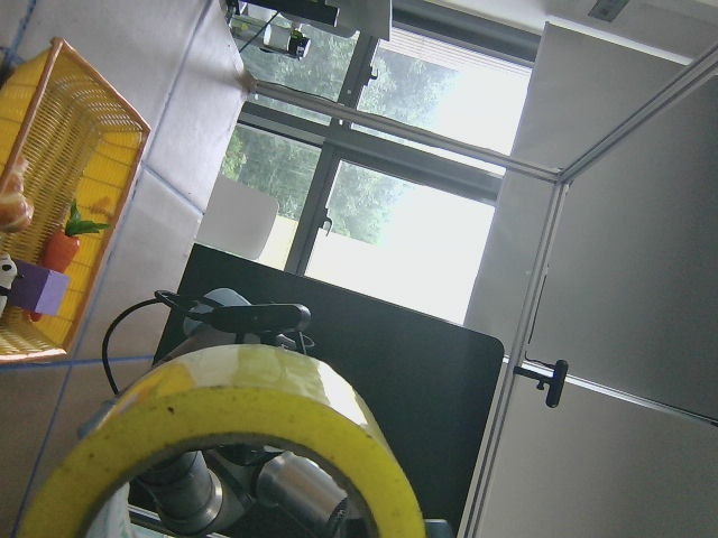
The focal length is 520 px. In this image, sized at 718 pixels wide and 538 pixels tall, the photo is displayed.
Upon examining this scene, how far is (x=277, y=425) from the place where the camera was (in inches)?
4.67

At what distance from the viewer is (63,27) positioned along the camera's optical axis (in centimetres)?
70.2

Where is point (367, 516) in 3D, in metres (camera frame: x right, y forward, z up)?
(0.002, 0.123, -0.058)

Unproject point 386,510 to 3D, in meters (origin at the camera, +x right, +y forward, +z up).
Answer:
(0.006, 0.122, -0.056)

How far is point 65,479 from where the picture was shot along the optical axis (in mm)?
113

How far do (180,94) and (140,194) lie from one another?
0.747ft

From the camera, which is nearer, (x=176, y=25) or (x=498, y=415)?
(x=176, y=25)

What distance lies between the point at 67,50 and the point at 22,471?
2.375 feet

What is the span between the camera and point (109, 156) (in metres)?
0.853

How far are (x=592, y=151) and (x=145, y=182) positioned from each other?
0.985 metres

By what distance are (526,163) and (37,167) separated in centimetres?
113.6

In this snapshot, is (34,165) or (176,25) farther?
(176,25)

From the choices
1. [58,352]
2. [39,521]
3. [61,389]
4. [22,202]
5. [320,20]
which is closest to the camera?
[39,521]

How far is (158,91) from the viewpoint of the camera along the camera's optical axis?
1.001m

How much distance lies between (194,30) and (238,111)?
1.287 feet

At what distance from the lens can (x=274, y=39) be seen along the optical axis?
1.471 metres

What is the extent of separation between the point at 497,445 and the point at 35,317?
1.050 meters

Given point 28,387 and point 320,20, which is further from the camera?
point 320,20

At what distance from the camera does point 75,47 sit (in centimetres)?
73.8

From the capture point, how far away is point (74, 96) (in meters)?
0.744

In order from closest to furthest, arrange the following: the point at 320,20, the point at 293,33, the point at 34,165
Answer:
the point at 34,165, the point at 320,20, the point at 293,33

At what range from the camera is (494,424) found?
1331 millimetres

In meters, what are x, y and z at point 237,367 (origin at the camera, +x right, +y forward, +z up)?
(-0.031, 0.133, -0.024)
